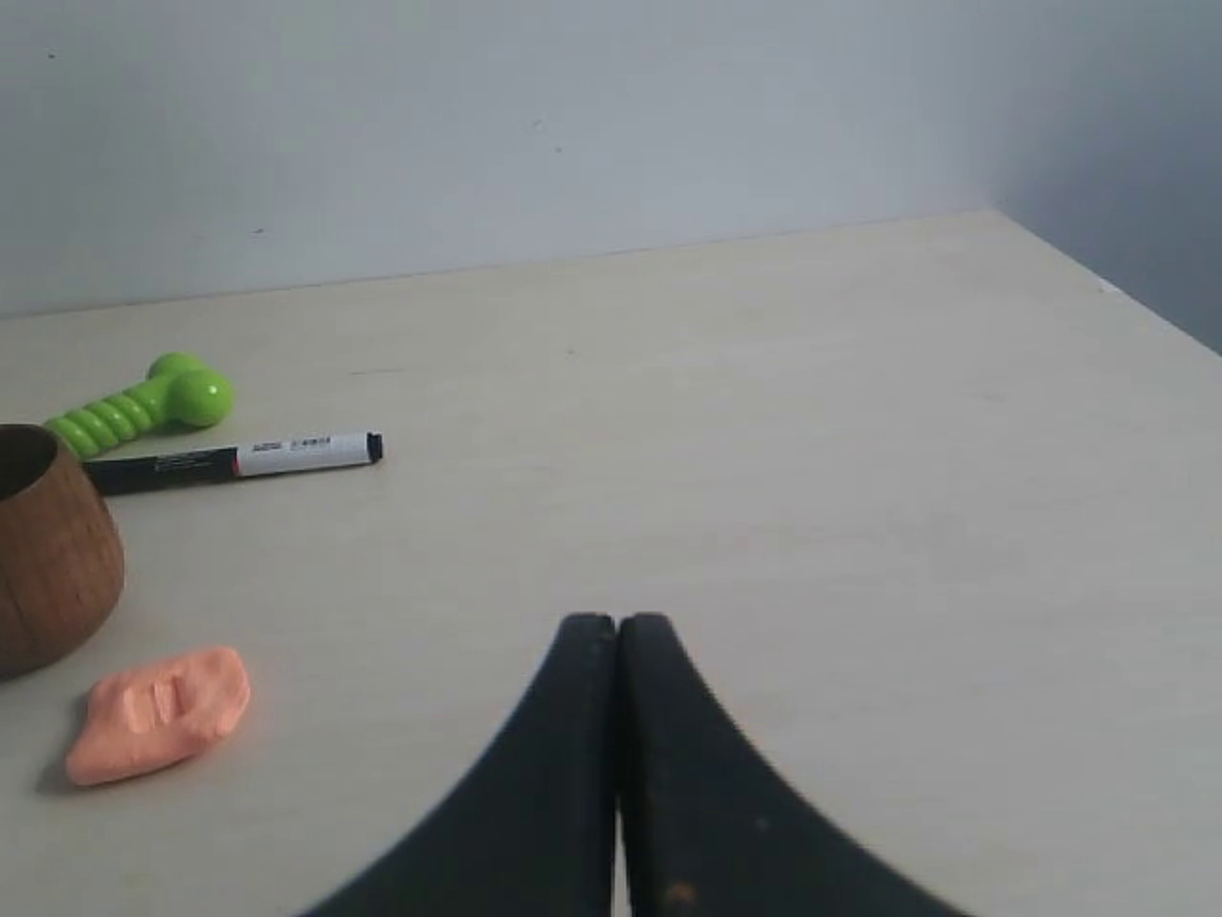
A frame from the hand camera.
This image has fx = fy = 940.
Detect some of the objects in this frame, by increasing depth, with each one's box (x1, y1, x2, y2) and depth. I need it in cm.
1. brown wooden cup: [0, 426, 124, 676], 35.3 cm
2. black marker: [82, 432, 384, 497], 46.6 cm
3. green toy bone: [44, 352, 233, 458], 51.3 cm

